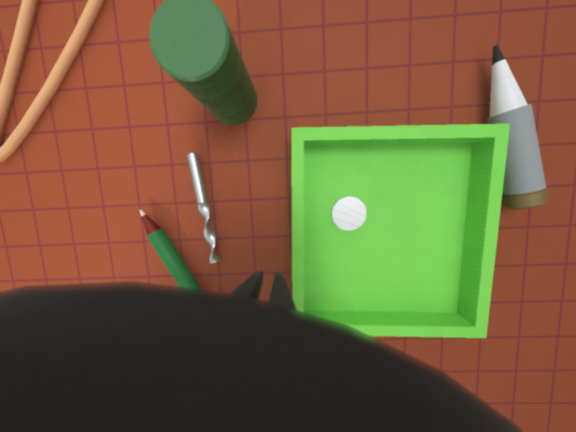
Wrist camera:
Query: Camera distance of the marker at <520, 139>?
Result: 0.111 m
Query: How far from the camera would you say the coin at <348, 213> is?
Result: 0.130 m
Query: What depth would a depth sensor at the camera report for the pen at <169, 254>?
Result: 0.133 m
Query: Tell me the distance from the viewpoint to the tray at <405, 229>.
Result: 0.132 m
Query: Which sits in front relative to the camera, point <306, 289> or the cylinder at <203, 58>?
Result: The cylinder at <203, 58>
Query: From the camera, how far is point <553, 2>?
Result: 0.117 m
